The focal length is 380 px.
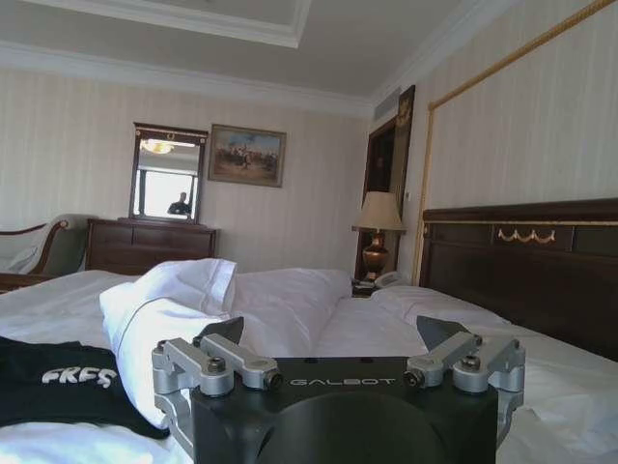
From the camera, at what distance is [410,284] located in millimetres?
2768

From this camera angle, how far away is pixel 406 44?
2917mm

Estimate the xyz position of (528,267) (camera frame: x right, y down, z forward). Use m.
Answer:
(0.922, 0.128, 1.605)

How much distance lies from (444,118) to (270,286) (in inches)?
73.16

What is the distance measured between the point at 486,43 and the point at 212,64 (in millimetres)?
2441

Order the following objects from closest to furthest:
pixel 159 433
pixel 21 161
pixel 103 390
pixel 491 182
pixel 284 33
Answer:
pixel 159 433 < pixel 103 390 < pixel 491 182 < pixel 284 33 < pixel 21 161

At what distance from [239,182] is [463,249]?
2529mm

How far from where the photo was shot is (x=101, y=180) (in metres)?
3.737

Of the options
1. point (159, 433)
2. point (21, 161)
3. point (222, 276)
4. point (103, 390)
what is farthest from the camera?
point (21, 161)

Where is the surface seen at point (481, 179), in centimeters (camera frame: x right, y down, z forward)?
(92.5, -31.3, 206.0)

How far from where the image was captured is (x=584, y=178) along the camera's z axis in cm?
141.5

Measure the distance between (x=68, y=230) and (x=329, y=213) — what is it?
8.011ft

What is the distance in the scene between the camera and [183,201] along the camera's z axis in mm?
3861

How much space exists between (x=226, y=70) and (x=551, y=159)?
3.052m

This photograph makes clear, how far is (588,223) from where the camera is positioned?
1.337 meters

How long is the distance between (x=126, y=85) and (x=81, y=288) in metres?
2.829

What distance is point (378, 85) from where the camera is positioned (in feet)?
12.285

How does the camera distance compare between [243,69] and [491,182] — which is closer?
[491,182]

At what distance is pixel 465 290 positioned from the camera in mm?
2047

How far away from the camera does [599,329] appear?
1.267m

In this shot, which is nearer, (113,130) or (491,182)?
(491,182)

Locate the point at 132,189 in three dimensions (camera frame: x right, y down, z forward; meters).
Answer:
(-1.752, -0.464, 3.749)

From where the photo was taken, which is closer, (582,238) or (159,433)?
(159,433)
